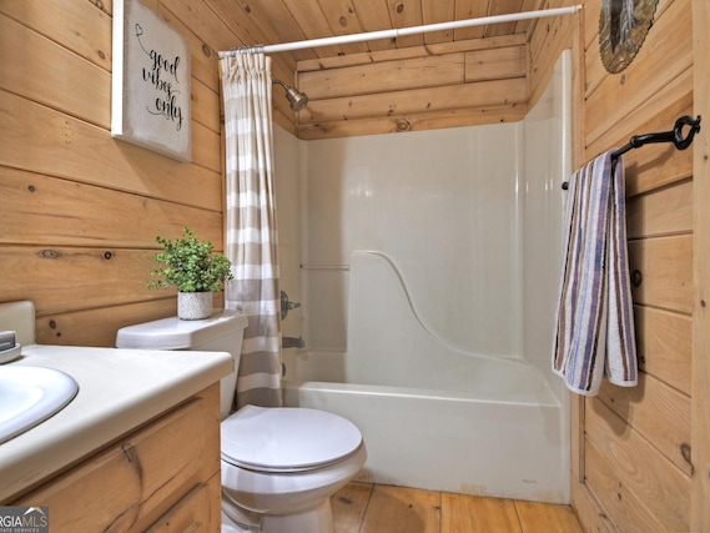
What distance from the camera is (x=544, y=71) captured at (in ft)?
5.51

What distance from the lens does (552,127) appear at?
1.48m

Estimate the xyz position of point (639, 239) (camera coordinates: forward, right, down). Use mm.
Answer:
(886, 754, -73)

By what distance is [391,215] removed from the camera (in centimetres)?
222

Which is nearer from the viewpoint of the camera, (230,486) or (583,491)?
(230,486)

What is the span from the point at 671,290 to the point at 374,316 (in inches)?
59.2

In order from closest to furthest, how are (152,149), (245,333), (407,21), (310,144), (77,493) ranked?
1. (77,493)
2. (152,149)
3. (245,333)
4. (407,21)
5. (310,144)

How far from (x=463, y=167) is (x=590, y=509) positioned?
1728mm

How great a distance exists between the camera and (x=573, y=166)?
1295mm

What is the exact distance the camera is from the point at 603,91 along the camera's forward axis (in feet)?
3.53

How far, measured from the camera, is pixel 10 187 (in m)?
0.83

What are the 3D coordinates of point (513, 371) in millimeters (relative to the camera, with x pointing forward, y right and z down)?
(1881, 880, 579)

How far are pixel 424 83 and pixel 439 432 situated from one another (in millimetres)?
1997

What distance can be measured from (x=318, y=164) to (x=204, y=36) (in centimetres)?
96

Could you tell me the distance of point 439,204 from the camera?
2142 millimetres

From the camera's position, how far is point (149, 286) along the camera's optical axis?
1182 millimetres

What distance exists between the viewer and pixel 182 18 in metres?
1.39

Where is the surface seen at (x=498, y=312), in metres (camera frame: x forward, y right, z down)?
(2.05, 0.87, 0.28)

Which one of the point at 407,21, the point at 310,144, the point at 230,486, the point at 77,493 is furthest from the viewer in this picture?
the point at 310,144

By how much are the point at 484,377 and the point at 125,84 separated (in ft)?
6.82

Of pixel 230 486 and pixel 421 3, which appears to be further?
pixel 421 3

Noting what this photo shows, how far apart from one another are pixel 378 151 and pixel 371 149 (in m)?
0.05

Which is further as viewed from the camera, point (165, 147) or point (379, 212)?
point (379, 212)
